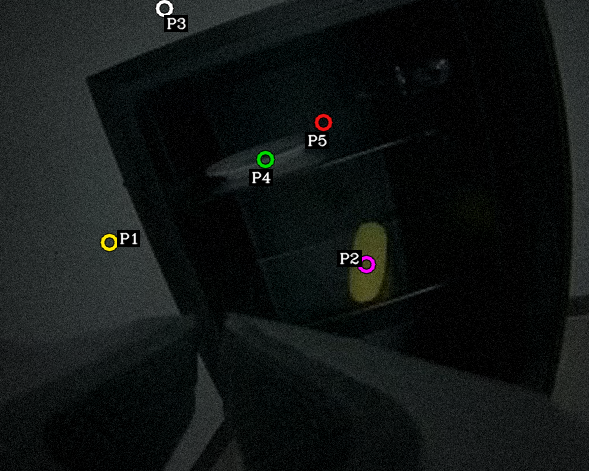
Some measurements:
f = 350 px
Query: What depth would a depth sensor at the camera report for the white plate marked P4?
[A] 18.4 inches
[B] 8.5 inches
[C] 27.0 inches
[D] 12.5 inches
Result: A
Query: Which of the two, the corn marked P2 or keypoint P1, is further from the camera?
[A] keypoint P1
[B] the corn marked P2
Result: A
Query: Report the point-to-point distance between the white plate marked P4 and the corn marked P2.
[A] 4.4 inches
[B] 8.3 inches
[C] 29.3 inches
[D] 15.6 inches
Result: B
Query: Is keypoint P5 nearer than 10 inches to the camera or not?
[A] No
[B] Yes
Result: A
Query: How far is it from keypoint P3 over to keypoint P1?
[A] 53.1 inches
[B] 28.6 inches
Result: B
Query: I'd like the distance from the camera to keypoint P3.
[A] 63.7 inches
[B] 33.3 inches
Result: B
